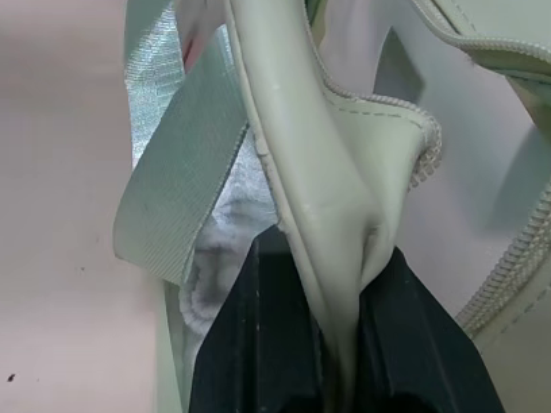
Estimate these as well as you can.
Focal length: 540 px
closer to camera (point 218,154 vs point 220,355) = point 220,355
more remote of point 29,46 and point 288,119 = point 29,46
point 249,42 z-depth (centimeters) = 8.0
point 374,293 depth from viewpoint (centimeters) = 6.8
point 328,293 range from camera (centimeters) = 6.6
